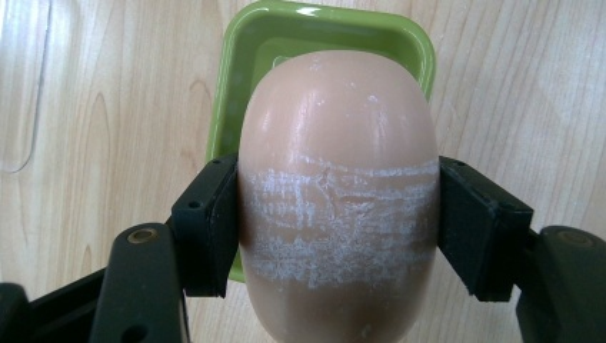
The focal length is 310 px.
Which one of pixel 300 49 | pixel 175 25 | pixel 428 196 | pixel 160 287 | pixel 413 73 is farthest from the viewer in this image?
pixel 175 25

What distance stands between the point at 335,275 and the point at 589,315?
42mm

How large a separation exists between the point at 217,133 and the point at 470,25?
0.133 metres

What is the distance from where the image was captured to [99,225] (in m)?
0.190

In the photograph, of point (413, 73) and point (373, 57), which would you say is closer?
point (373, 57)

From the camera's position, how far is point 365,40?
13.7 cm

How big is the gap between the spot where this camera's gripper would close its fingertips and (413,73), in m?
0.059

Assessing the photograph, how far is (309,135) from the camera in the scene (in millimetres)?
65

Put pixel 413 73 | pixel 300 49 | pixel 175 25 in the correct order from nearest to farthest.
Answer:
1. pixel 413 73
2. pixel 300 49
3. pixel 175 25

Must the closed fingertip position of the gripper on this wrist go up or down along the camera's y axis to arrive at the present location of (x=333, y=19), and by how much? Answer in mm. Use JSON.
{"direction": "up", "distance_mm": 64}

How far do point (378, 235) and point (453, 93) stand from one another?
0.390ft

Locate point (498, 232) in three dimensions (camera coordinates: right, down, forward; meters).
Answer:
(0.040, 0.012, 0.063)

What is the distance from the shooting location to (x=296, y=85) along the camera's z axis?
2.70 inches

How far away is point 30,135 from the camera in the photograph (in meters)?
0.192

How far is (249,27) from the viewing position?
0.434ft

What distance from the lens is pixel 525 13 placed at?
0.481 ft

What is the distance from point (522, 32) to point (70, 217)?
0.895 feet

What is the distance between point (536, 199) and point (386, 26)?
0.115m

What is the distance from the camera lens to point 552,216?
0.506 ft

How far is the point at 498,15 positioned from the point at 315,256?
15.4cm

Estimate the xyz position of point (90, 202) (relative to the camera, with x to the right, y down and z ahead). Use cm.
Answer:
(-13.1, 1.9, 19.0)

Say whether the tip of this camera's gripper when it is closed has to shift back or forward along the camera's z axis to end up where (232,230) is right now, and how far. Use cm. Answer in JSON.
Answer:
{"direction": "back", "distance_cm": 3.4}

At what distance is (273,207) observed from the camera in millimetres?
68

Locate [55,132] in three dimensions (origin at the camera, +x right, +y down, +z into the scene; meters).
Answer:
(-0.153, -0.024, 0.190)

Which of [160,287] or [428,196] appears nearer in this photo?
[160,287]

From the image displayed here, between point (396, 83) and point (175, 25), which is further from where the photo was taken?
point (175, 25)

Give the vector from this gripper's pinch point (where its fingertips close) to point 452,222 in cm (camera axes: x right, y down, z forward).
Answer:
(2.7, 1.0, -3.6)
